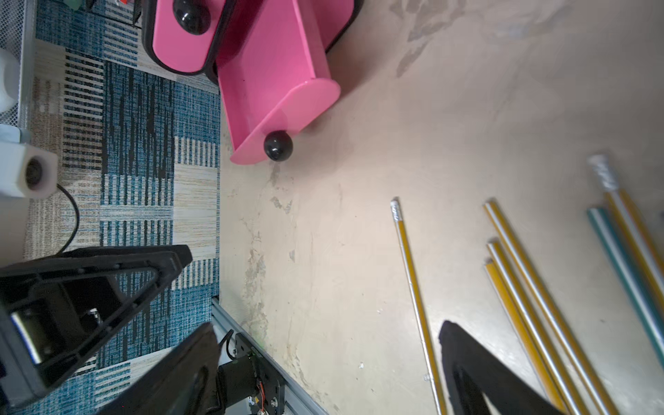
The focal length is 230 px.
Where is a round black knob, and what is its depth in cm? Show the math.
Position in the image: (277, 146)
Edges: (263, 148), (292, 144)
Size in the image = √((292 − 263)² + (148 − 144)²) = 29 px
True size ≈ 3.0 cm
Distance from the camera = focal length × true size / size in the image = 230 × 3.0 / 29 = 23.8 cm
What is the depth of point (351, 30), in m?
0.27
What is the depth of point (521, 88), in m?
0.16
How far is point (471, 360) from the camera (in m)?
0.08
